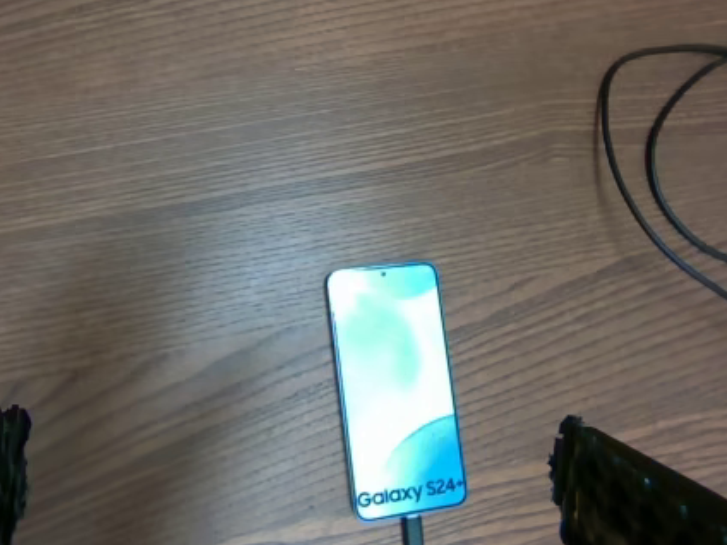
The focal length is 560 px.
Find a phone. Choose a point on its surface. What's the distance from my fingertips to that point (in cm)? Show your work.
Where the fingertips would meet: at (290, 450), depth ≈ 9.5 cm
Phone: at (403, 446), depth ≈ 35.3 cm
Forward = object depth - fingertip depth = 35.3 - 9.5 = 25.8 cm
Right of the fingertips ≈ 6.9 cm
Down from the fingertips ≈ 8.9 cm
Total distance = √(forward² + right² + down²) = √(25.8² + 6.9² + 8.9²) = 28.2 cm
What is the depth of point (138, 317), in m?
0.345
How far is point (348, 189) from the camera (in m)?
0.379
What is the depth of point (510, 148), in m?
0.403
